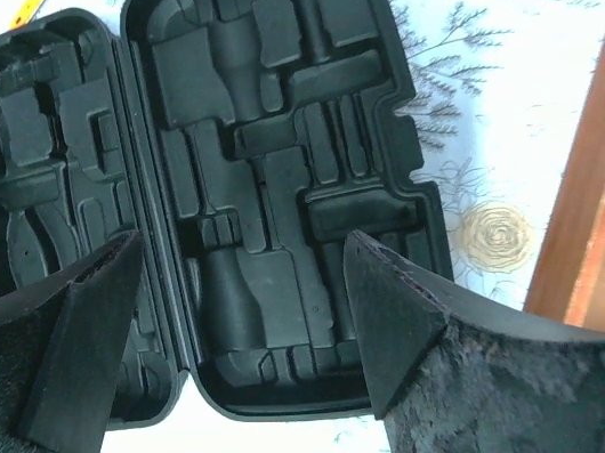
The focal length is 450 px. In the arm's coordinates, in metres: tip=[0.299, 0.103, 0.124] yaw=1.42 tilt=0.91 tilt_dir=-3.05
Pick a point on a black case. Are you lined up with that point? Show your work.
Black case: at (233, 130)
Spot straight below the gripper: (296, 218)
Gap right in the image ~ -0.037 m
Gap up in the image ~ 0.049 m
Image right, in the arm's axes = (cos(yaw), sin(yaw)) = (cos(1.42), sin(1.42)) = (0.150, 0.989)
Image up, in the arm's axes = (-sin(yaw), cos(yaw)) = (-0.989, 0.150)
Move = gap right * image right + gap up * image up = -0.037 * (0.150, 0.989) + 0.049 * (-0.989, 0.150) = (-0.054, -0.029) m
New position = tip + move = (0.299, 0.103) + (-0.054, -0.029) = (0.245, 0.074) m
Distance to move = sqrt((-0.054)**2 + (-0.029)**2) = 0.061 m
Lined up (within 0.02 m)? 0.061 >= 0.02, so no
